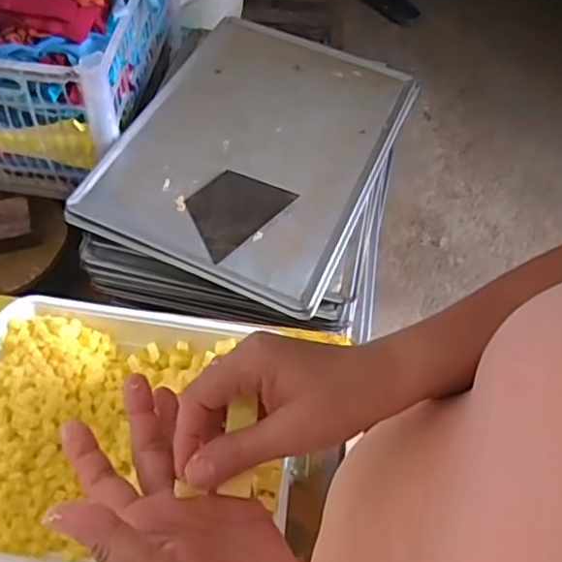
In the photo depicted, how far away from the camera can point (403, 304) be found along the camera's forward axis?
5.032 feet

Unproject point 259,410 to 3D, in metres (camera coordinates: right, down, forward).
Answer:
(-0.013, 0.069, 0.345)

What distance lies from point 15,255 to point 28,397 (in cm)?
41.5

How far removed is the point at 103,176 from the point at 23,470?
1.203ft

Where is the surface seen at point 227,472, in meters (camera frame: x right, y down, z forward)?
(-0.028, 0.097, 0.326)

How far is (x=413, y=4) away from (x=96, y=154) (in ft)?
5.642

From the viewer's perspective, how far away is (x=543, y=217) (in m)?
1.726

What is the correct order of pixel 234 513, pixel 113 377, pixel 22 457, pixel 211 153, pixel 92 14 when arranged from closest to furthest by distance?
pixel 234 513 < pixel 22 457 < pixel 113 377 < pixel 92 14 < pixel 211 153

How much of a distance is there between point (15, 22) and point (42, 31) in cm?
3.3

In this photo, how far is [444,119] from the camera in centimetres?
188.7

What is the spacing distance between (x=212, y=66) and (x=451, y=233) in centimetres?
98.4

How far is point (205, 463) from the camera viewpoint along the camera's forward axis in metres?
0.324

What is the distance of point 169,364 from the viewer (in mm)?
617

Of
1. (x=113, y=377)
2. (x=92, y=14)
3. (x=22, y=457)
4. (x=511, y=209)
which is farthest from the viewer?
(x=511, y=209)

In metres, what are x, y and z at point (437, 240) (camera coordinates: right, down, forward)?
(0.418, -0.115, 1.646)

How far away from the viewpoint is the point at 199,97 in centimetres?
85.0

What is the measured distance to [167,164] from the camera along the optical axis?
0.774m

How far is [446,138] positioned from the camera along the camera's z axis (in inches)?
72.23

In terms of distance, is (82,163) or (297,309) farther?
(82,163)

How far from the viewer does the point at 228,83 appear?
2.870 feet

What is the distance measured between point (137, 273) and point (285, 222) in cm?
19.1

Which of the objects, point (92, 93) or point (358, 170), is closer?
point (92, 93)

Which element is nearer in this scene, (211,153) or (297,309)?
(297,309)
